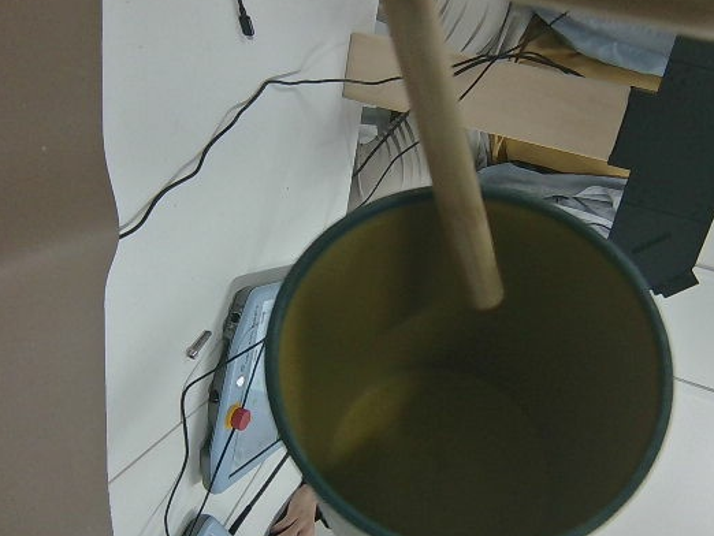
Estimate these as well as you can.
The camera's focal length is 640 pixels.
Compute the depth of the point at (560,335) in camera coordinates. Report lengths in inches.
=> 6.6 inches
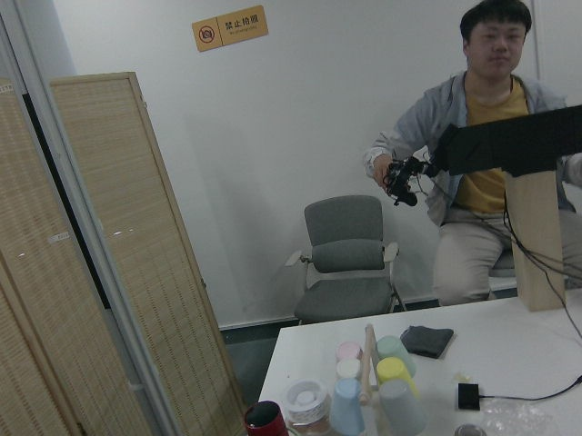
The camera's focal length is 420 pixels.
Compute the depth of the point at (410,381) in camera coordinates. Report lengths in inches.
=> 30.2 inches
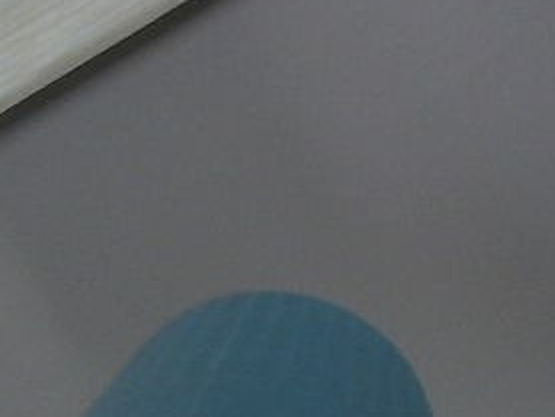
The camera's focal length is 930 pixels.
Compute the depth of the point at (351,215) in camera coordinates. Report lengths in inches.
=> 13.9 inches
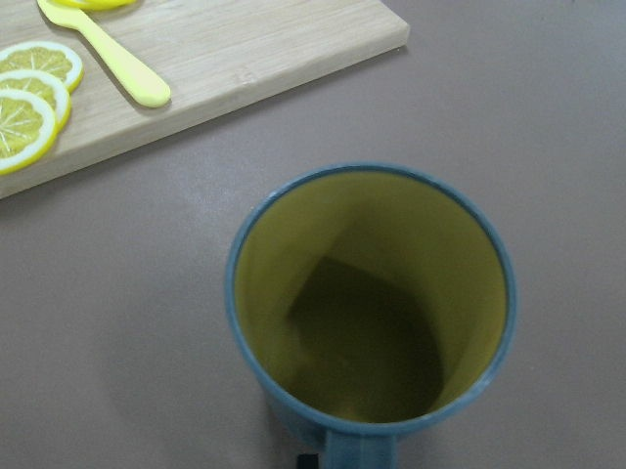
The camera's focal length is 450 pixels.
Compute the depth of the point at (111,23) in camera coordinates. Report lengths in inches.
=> 12.4 inches
